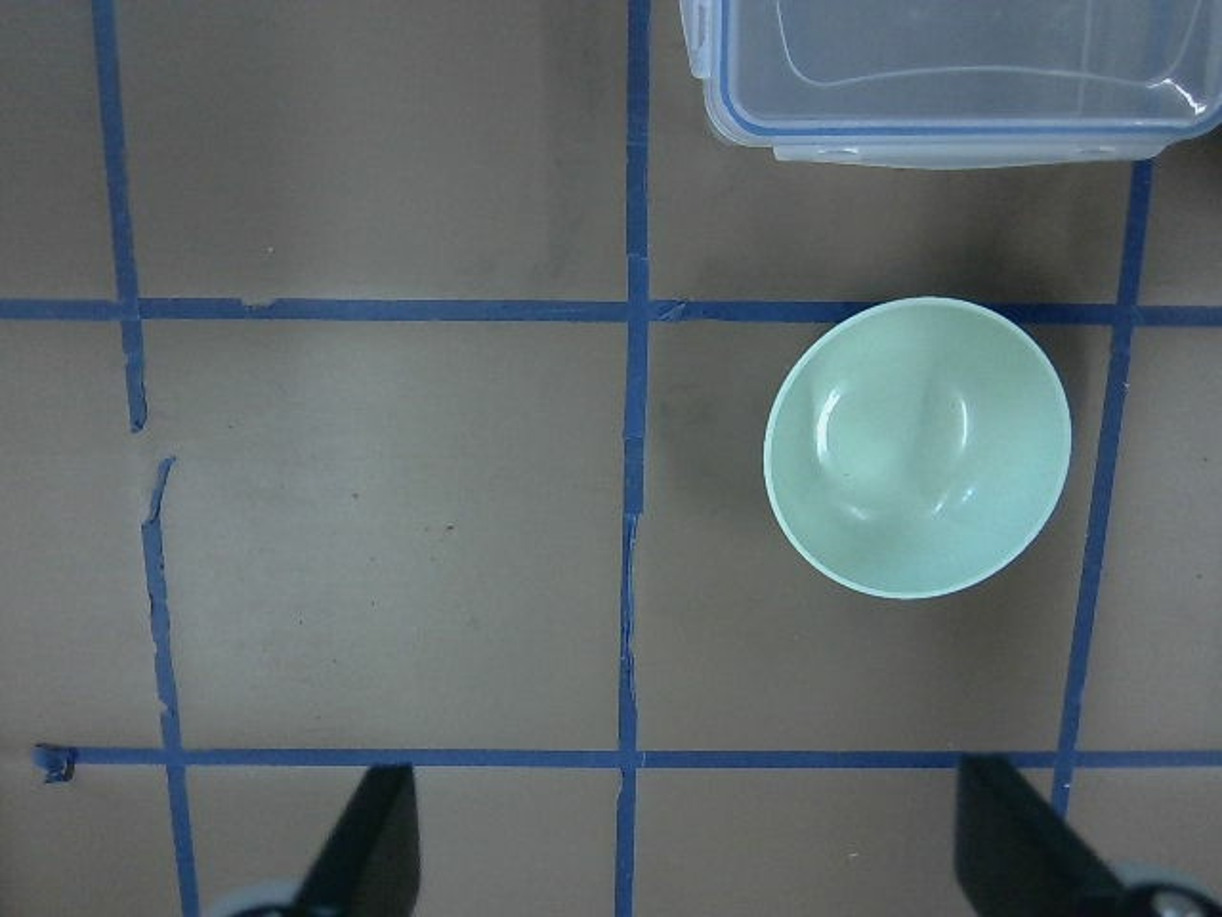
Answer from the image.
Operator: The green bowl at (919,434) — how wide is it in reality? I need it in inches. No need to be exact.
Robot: roughly 5 inches
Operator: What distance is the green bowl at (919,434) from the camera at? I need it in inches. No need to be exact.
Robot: roughly 17 inches
